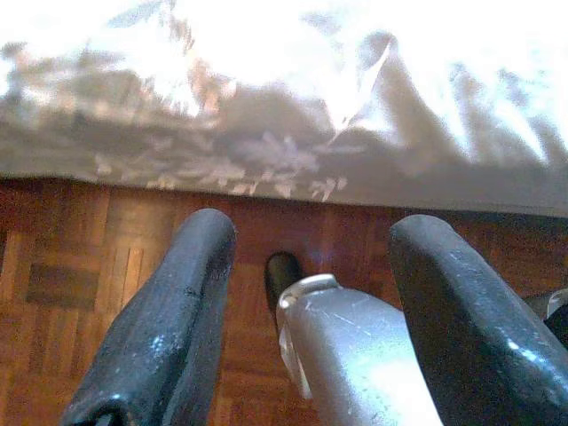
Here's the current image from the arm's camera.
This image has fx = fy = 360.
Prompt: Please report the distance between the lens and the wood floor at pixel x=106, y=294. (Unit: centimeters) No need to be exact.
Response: Looks like 68 centimeters.

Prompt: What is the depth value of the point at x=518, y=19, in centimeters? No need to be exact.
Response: Depth: 26 centimeters.

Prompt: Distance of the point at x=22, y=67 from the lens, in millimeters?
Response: Somewhere near 272 millimeters.

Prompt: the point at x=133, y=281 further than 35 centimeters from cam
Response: Yes

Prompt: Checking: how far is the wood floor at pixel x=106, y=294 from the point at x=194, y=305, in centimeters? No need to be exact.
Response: My estimate is 71 centimeters.

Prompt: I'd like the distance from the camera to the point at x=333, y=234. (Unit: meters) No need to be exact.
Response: It's about 0.69 meters away.

